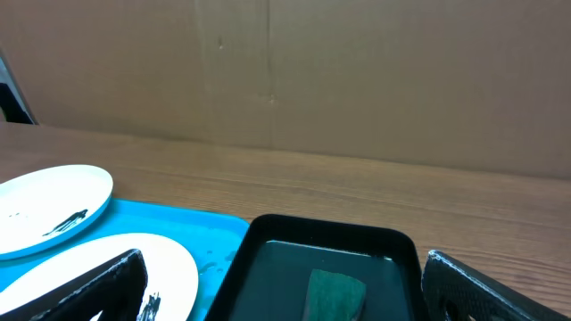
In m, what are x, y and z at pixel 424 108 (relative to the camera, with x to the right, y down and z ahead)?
(0.262, -0.095, 0.535)

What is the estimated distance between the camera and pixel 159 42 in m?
0.610

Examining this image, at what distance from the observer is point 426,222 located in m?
0.413

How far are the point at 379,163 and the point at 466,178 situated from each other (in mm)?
156

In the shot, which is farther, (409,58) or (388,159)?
(388,159)

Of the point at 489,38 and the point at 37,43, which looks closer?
the point at 489,38

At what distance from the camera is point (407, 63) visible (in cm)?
50.9

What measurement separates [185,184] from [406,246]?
0.366 m

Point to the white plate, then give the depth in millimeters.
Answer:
(170,268), 312 millimeters

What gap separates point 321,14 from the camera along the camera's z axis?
1.668ft

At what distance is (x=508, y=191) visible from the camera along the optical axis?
49.1cm

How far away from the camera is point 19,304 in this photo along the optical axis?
275mm

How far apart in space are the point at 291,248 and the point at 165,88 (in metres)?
0.490

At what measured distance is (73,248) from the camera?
12.84 inches

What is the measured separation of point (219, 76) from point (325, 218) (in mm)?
376

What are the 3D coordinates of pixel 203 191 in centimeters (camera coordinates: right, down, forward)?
(-13.4, 5.4, 49.0)

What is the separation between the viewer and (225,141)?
26.73 inches

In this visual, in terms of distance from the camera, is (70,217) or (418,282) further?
(70,217)
